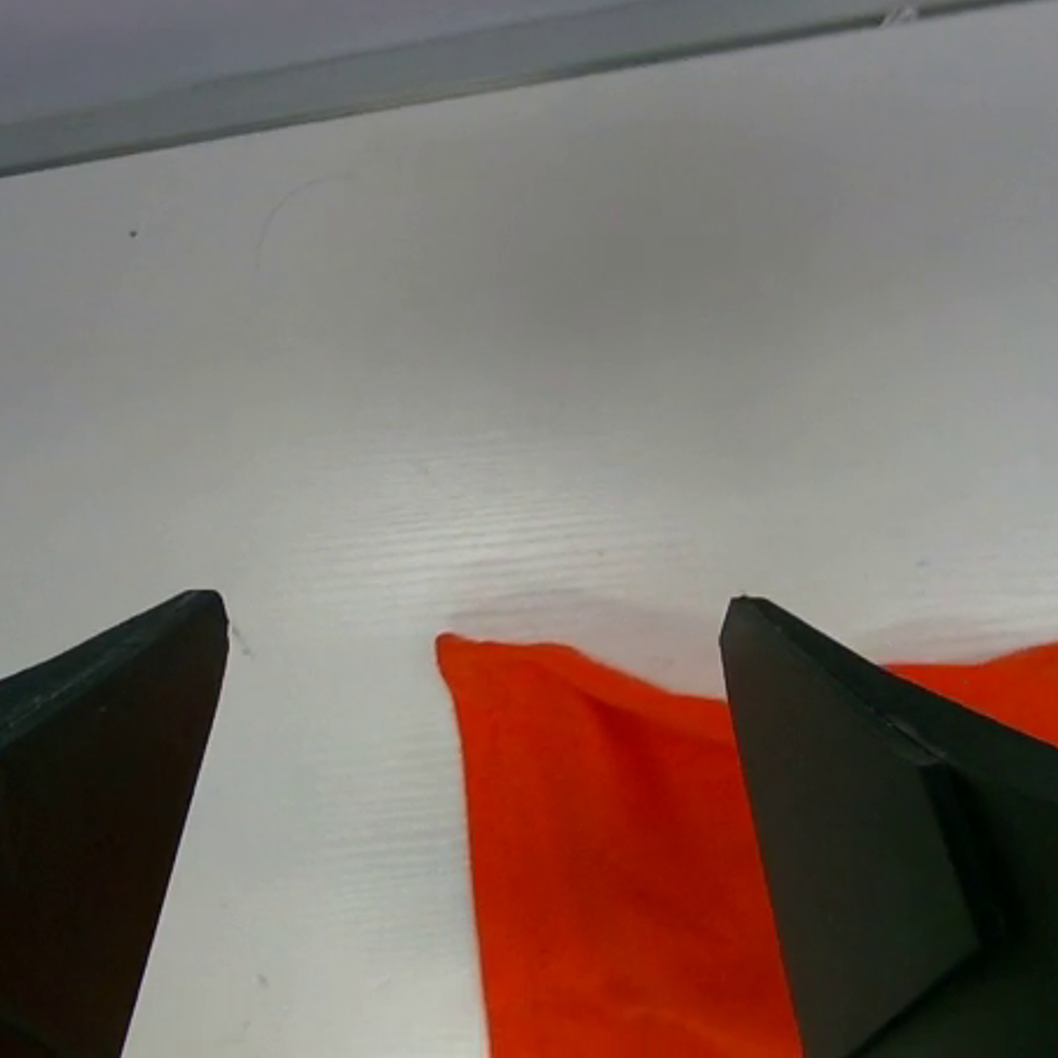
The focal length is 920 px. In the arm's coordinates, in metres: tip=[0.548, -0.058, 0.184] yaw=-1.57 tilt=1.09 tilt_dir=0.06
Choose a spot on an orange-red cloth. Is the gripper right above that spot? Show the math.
Orange-red cloth: pixel (623, 918)
Where the gripper would land: (541, 656)
Offset right in the image ≈ 0.025 m
Offset up in the image ≈ -0.081 m
Image right, in the arm's axes = (cos(yaw), sin(yaw)) = (cos(-1.57), sin(-1.57)) = (0.001, -1.000)
Image up, in the arm's axes = (-sin(yaw), cos(yaw)) = (1.000, 0.001)
Move = offset right × image right + offset up × image up = 0.025 × (0.001, -1.000) + (-0.081) × (1.000, 0.001) = (-0.081, -0.025) m
Target = tip + move = (0.548, -0.058) + (-0.081, -0.025) = (0.467, -0.083) m
Distance to move = √((-0.081)² + (-0.025)²) = 0.085 m
Lined up (within 0.02 m)? 0.085 ≥ 0.02, so no
